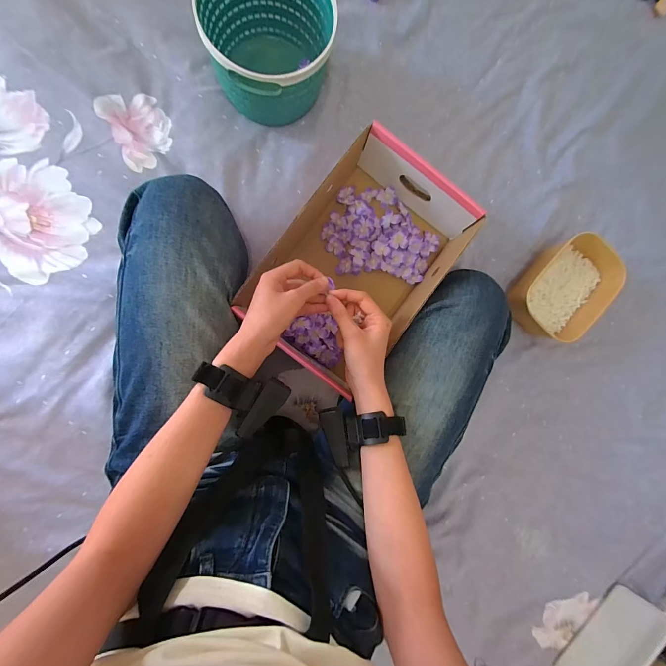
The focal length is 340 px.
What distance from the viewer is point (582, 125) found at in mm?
580

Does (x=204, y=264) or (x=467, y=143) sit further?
(x=467, y=143)

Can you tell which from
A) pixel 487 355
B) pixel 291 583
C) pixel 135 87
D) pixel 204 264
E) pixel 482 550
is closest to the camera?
pixel 291 583

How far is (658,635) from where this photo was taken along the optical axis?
1.853ft

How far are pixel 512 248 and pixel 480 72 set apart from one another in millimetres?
300

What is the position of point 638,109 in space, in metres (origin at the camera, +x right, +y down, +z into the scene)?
(0.529, -0.388, 0.584)

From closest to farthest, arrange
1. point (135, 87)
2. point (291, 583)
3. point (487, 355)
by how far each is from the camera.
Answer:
point (291, 583) → point (487, 355) → point (135, 87)

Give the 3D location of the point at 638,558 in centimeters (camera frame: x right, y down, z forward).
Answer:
(55.4, 41.0, 61.3)

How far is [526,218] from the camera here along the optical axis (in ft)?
1.895

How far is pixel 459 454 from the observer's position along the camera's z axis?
0.553 meters

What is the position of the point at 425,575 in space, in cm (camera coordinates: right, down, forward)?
(9.3, 24.4, 33.9)

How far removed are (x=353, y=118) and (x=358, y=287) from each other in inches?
10.84

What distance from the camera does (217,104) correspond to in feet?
1.671

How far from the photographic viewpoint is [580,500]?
597mm

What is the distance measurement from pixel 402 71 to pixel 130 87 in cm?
42.2

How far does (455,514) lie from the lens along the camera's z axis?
1.817ft

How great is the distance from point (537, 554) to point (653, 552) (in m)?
0.241

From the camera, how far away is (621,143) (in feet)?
1.929

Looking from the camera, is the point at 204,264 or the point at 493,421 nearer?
the point at 204,264

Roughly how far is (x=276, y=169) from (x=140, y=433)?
415mm

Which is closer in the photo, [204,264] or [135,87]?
[204,264]

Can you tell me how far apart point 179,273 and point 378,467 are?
1.052 feet

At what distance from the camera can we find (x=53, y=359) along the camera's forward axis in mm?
480
